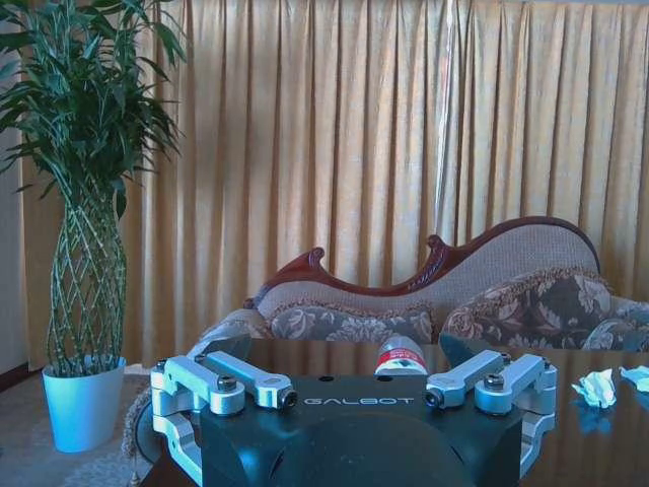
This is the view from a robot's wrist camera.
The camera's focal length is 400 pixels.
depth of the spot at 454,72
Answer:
roughly 93.2 inches
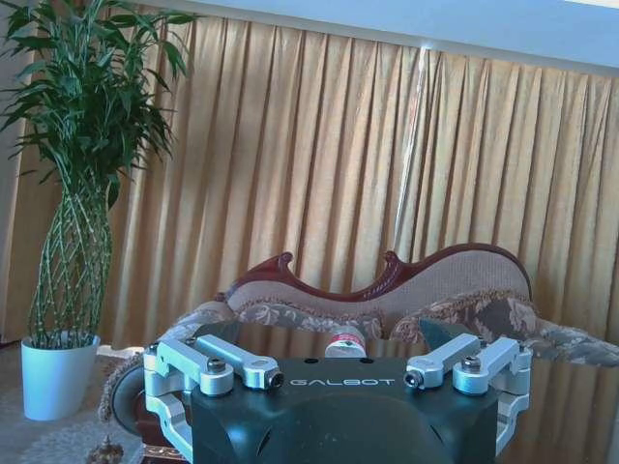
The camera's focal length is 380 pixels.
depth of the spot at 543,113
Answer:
roughly 104.2 inches
